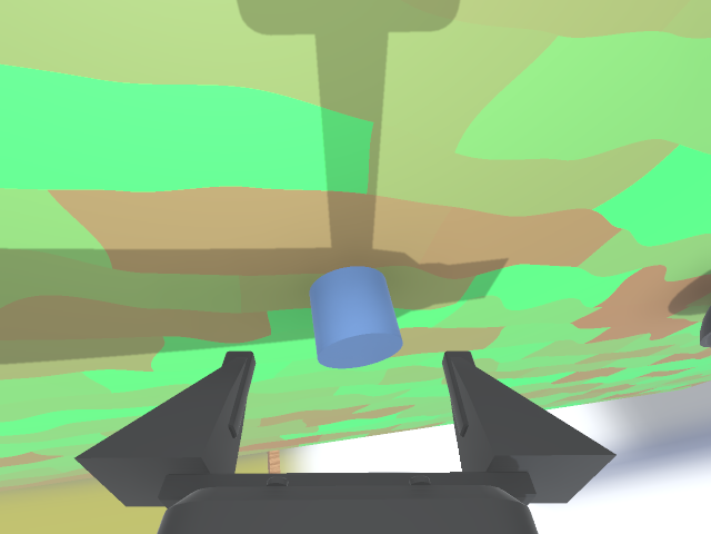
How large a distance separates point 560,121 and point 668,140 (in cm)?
4.5

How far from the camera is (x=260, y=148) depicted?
87 millimetres

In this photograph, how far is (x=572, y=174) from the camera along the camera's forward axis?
0.115 m

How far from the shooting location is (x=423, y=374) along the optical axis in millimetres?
278

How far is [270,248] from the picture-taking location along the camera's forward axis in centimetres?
11.8

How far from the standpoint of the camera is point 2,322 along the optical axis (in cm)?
12.5

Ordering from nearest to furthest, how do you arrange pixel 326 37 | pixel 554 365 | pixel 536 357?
pixel 326 37, pixel 536 357, pixel 554 365

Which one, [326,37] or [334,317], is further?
[334,317]

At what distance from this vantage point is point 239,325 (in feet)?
0.518

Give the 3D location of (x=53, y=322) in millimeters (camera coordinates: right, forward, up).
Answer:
(-113, 130, -21)

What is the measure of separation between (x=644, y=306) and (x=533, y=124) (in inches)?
8.62

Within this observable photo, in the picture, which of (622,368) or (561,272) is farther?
(622,368)

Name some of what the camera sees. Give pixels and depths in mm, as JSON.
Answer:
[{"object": "cylinder", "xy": [353, 318], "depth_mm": 123}]

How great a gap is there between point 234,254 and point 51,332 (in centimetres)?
8.5

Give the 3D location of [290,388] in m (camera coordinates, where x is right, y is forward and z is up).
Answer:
(-0.046, 0.246, -0.086)

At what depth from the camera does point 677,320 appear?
285 mm

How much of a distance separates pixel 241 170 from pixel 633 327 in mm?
322

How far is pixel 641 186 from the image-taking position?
0.128 meters
